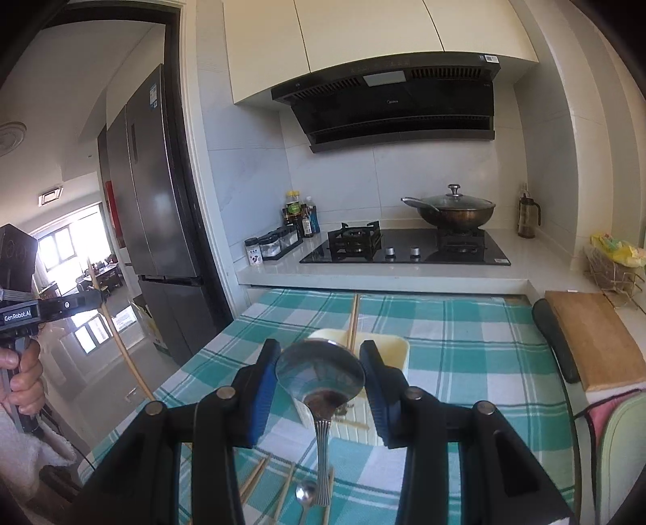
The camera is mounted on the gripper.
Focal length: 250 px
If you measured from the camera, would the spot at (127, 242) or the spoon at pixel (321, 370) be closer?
The closer one is the spoon at pixel (321, 370).

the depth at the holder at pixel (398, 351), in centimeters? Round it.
35 cm.

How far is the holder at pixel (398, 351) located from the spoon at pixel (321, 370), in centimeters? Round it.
Roughly 28 cm.

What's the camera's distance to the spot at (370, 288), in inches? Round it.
I'd estimate 29 in.

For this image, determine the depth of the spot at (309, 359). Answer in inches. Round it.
4 in, roughly.

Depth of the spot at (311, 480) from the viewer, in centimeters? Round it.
The depth is 27 cm.

